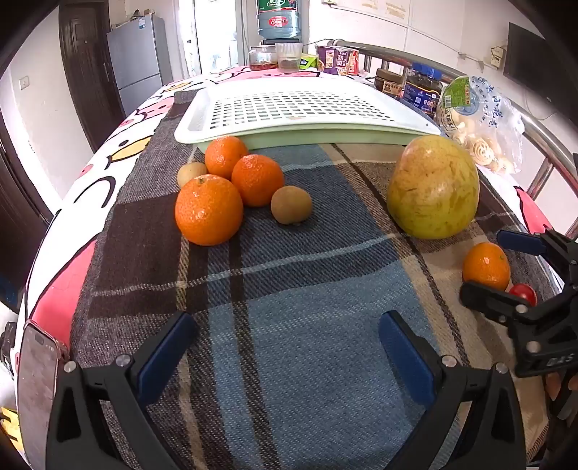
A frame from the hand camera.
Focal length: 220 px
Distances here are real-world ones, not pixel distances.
The direct distance between pixel (x=244, y=179) and pixel (x=305, y=73) works out to 66.6 centimeters.
Looking at pixel (x=244, y=179) and pixel (x=299, y=402), the one further back is pixel (x=244, y=179).
The real-world distance between pixel (x=299, y=402) and pixel (x=240, y=115) is approximately 33.7 centimeters.
